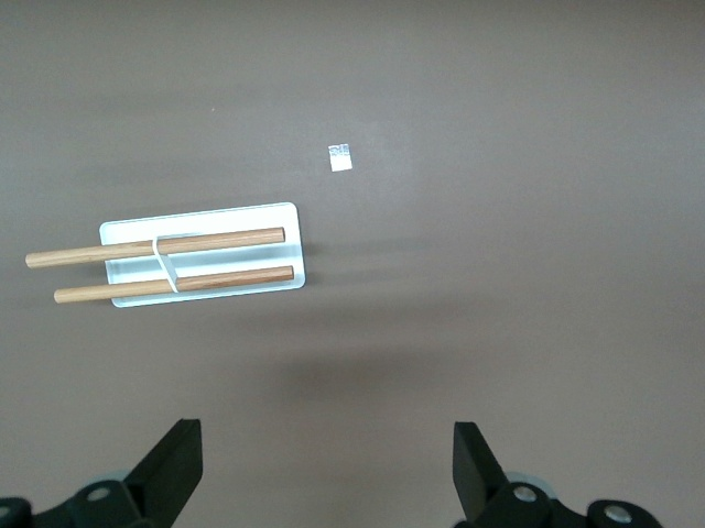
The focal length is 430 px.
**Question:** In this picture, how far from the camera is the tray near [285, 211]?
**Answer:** 0.523 meters

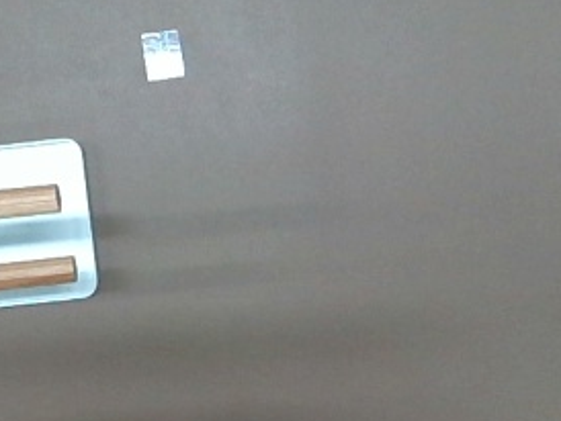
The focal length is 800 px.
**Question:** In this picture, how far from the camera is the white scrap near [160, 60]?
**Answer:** 0.523 meters

